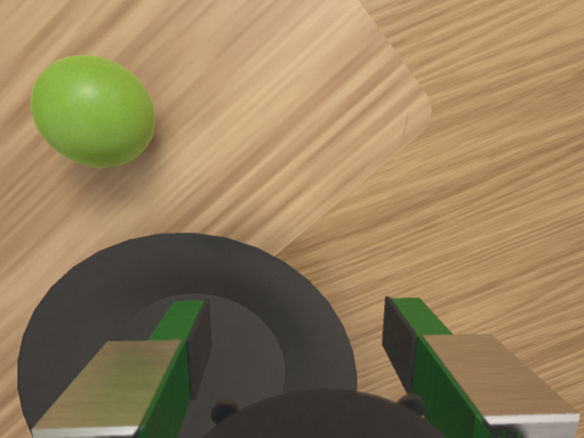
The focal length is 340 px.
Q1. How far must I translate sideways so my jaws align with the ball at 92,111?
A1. 71 mm to the left

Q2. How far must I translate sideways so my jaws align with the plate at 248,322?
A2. 23 mm to the left

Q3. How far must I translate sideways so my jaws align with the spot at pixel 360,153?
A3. 33 mm to the right

